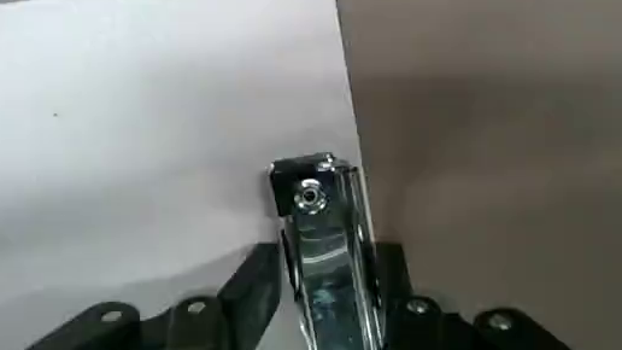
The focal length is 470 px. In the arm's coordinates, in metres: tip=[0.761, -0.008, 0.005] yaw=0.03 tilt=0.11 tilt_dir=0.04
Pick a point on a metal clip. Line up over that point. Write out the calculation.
Metal clip: pixel (318, 190)
Where the gripper would land: (329, 267)
Error right in the image ≈ -0.003 m
Error up in the image ≈ 0.031 m
Image right, in the arm's axes = (cos(yaw), sin(yaw)) = (cos(0.03), sin(0.03)) = (1.000, 0.030)
Image up, in the arm's axes = (-sin(yaw), cos(yaw)) = (-0.030, 1.000)
Move = error right · image right + error up · image up = -0.003 · (1.000, 0.030) + 0.031 · (-0.030, 1.000) = (-0.004, 0.031) m
Goal = tip + move = (0.761, -0.008) + (-0.004, 0.031) = (0.757, 0.023) m
Length of the move = √((-0.004)² + 0.031²) = 0.031 m
Lined up before the move (within 0.02 m)? 0.031 ≥ 0.02, so no
